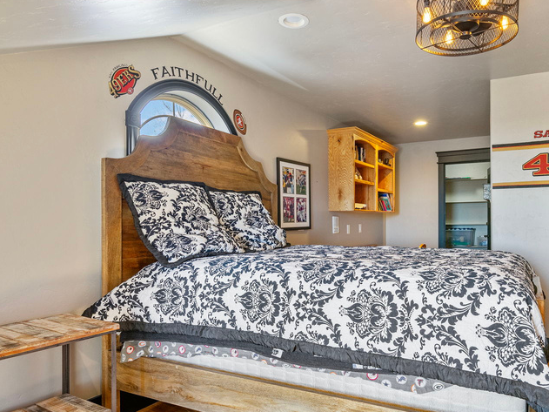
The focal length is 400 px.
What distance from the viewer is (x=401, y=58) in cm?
301

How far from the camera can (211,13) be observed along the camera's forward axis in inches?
87.3

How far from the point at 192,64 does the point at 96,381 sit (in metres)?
2.18

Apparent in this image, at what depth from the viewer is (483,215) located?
598 cm

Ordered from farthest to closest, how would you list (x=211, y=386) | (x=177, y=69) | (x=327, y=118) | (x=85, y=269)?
1. (x=327, y=118)
2. (x=177, y=69)
3. (x=85, y=269)
4. (x=211, y=386)

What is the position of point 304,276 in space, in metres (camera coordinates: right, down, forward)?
(0.14, 0.32, 1.76)

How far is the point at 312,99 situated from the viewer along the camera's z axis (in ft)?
13.7

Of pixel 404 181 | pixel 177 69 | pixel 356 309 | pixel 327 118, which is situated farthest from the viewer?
pixel 404 181

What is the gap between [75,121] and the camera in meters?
2.36

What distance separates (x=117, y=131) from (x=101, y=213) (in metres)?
0.51

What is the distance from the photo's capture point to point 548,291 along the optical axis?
10.1 feet

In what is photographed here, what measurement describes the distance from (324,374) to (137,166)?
5.51 feet

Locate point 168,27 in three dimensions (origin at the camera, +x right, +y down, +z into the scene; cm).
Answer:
(-55, -95, 232)

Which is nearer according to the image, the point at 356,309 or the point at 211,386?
the point at 356,309

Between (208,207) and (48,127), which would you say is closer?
(48,127)

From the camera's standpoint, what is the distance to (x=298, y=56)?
3.09m

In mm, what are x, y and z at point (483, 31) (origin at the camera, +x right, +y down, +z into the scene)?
(1018, -845, 1863)

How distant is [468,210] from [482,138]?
1212 millimetres

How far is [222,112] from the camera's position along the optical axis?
3344 millimetres

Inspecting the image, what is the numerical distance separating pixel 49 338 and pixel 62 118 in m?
1.18

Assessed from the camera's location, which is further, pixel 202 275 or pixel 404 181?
pixel 404 181

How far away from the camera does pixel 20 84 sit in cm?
214

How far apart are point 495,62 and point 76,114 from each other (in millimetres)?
2958
